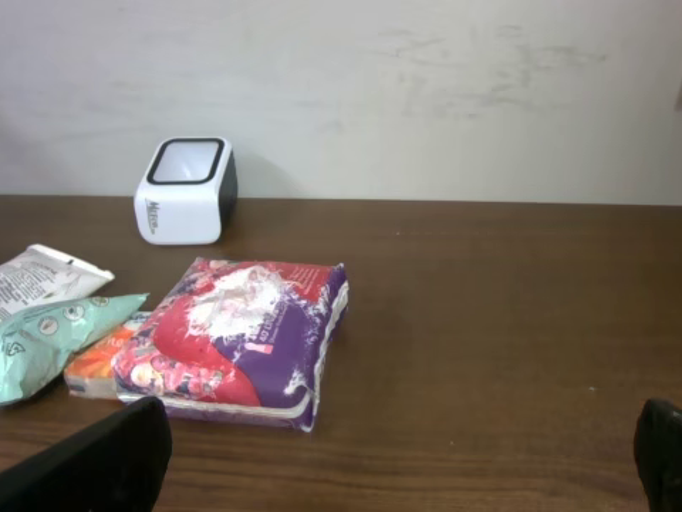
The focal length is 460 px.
Query: Tap the mint pouch on its right side, camera view. Does the mint pouch end up closer or farther, relative to the red-and-purple pack?
Result: Farther.
Query: If a tracker's offset is estimated x minus true x (rightward positive), and it put the estimate on the mint pouch when the truth was the red-and-purple pack, is the offset negative or positive?
Result: Negative.
